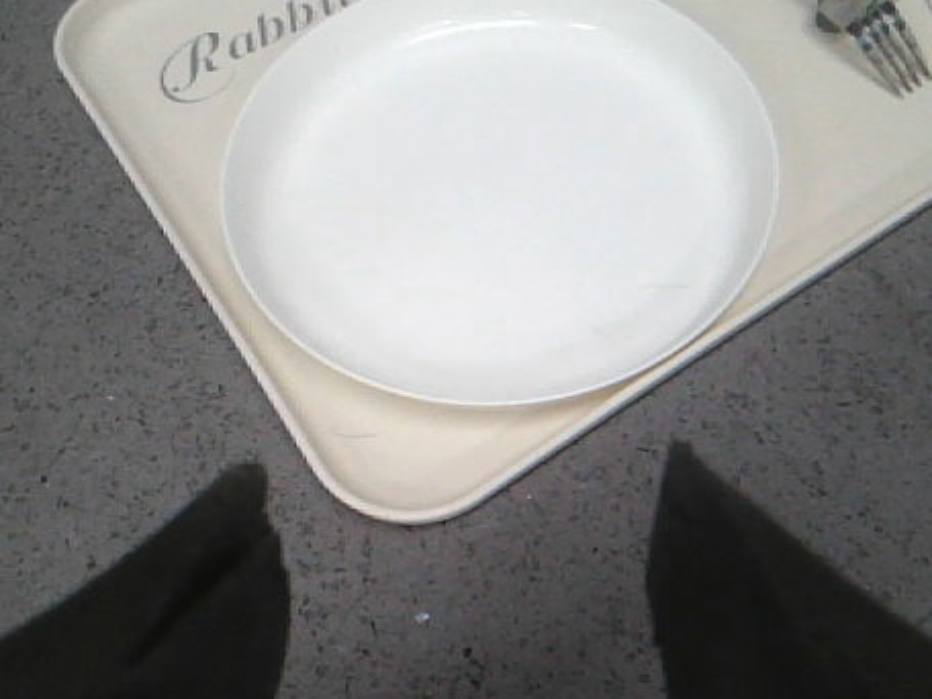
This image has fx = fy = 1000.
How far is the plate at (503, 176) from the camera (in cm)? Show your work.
True span ≈ 18.3 cm
Edge pixels: (223, 187), (775, 187)
Span in pixels = 775 - 223 = 552 px
Distance from the camera = focal length · true span / span in pixels = 1000 · 18.3 / 552 = 33.2 cm
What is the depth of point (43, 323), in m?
0.337
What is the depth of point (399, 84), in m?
0.378
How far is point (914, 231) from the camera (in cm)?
33.4
